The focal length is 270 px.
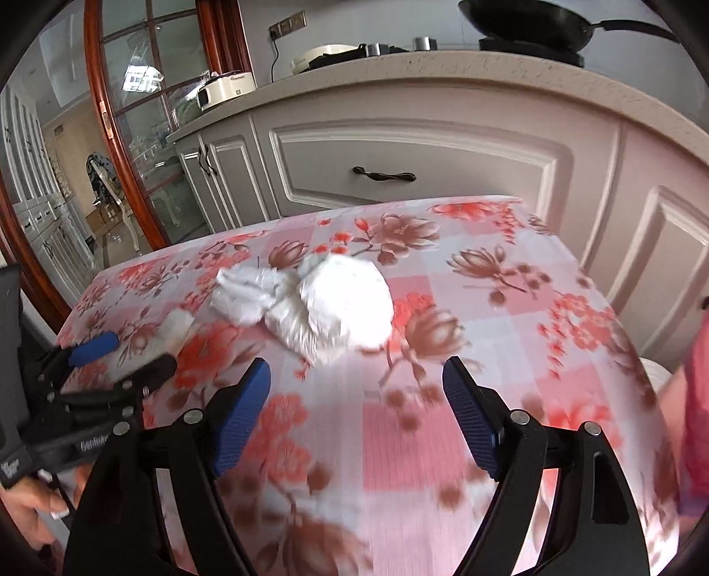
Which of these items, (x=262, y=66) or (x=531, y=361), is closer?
(x=531, y=361)

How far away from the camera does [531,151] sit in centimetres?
27.3

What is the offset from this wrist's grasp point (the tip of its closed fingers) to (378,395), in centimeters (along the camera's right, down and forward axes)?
(1.3, 2.8, 3.2)

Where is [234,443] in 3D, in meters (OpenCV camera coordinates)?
(-0.040, 0.050, 0.074)

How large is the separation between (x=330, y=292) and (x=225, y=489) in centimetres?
14.1

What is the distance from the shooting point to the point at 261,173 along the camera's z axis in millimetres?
689

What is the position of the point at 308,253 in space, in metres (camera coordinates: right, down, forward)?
(-0.051, -0.042, 0.286)

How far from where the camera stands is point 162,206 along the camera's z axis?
119.4 centimetres

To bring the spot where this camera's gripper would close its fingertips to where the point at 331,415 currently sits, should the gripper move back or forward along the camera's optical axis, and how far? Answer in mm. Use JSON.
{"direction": "forward", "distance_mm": 27}

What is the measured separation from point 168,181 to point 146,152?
23.3 centimetres

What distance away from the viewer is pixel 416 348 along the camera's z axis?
0.599 feet

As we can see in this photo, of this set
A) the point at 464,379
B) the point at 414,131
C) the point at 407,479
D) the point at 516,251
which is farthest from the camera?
the point at 414,131

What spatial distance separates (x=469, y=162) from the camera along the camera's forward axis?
1.128 ft

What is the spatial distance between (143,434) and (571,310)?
282mm

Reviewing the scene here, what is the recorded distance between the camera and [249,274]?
18.3 centimetres

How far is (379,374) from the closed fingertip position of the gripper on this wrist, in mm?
49

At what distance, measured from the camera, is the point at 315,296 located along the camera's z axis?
0.14 metres

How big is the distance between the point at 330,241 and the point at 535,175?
11.50 inches

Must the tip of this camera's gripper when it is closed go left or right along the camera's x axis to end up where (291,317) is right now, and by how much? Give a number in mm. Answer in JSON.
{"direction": "left", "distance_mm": 41}

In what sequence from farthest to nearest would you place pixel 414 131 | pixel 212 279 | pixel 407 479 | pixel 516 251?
pixel 414 131
pixel 212 279
pixel 516 251
pixel 407 479

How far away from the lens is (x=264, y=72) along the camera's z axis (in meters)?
1.03

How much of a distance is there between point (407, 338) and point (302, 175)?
0.53m

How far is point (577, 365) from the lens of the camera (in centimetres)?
14.4

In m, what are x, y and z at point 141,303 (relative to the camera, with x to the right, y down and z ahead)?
(-0.283, 0.014, 0.278)

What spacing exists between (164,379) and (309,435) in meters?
0.10

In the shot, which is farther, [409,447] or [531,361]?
[531,361]

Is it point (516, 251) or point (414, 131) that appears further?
point (414, 131)
